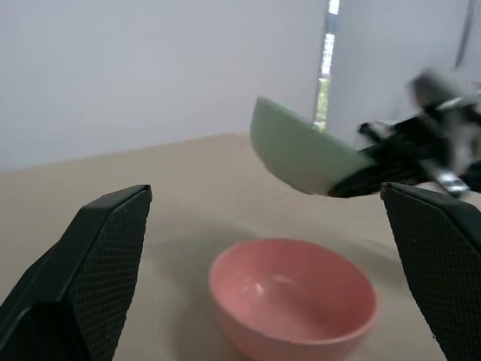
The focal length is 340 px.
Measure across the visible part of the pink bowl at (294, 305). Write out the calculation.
Actual size: about 12.2 cm
Opposite edges: (215, 305), (377, 305)
Size in the image = 377 - 215 = 162 px
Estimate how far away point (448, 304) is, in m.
0.070
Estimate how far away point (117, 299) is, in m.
0.074
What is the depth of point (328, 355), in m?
0.224
